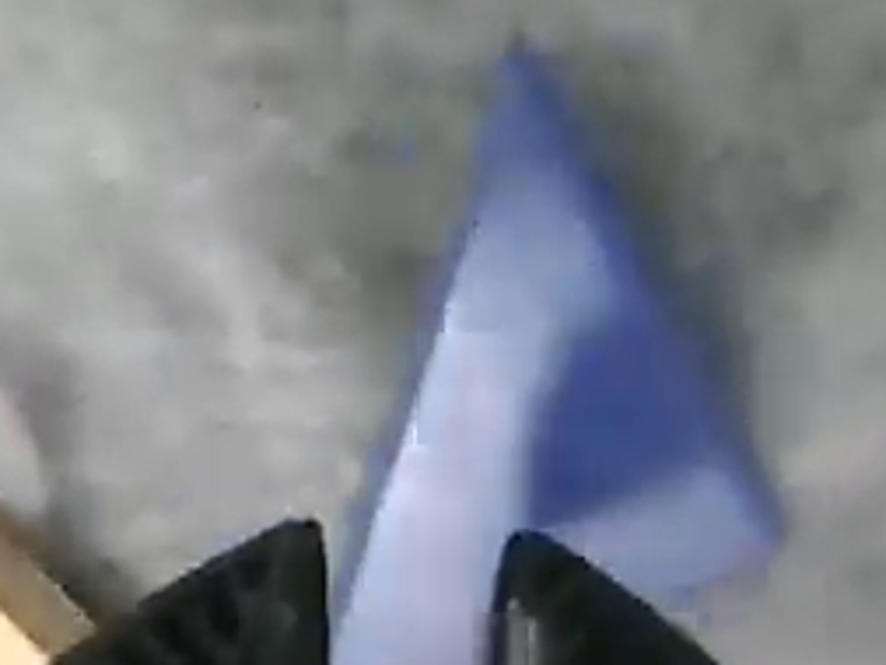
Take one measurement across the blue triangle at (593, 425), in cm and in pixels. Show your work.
True size ≈ 3.2 cm
Edges: (421, 371), (769, 481)
Size in the image = √((769 − 421)² + (481 − 371)²) = 365 px
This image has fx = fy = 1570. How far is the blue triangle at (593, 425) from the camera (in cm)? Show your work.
Depth = focal length × true size / size in the image = 1570 × 3.2 / 365 = 13.8 cm
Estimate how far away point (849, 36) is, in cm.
12.1
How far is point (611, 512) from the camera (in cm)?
13.9
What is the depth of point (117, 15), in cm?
12.3
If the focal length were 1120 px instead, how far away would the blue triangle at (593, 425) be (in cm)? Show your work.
Depth = focal length × true size / size in the image = 1120 × 3.2 / 365 = 9.8 cm
